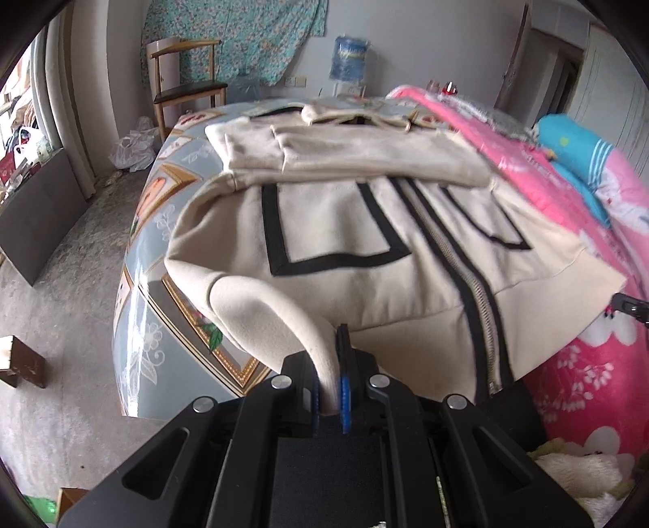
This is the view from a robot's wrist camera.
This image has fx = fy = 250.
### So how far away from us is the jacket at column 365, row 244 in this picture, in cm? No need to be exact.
roughly 22 centimetres

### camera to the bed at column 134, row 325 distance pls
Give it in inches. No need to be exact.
roughly 6 inches

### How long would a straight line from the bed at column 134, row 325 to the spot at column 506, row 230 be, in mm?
roughly 435 millimetres

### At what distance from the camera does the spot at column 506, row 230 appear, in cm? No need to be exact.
roughly 28 centimetres

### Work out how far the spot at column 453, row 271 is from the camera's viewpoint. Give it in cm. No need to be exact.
roughly 21 centimetres

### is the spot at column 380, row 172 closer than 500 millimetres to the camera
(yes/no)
yes

